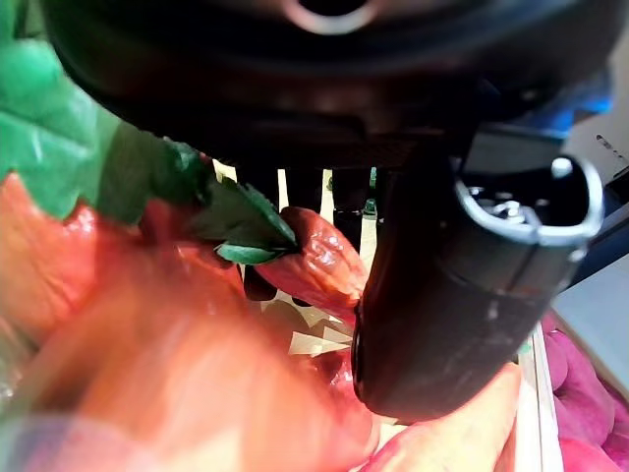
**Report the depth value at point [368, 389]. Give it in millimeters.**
81 mm.

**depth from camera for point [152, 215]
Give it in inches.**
4.0 in.

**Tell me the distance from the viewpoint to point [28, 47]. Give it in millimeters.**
94 mm.

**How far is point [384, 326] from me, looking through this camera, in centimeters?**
6.8 cm.

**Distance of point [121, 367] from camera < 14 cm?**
Yes.

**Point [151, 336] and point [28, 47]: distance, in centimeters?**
10.3 cm.

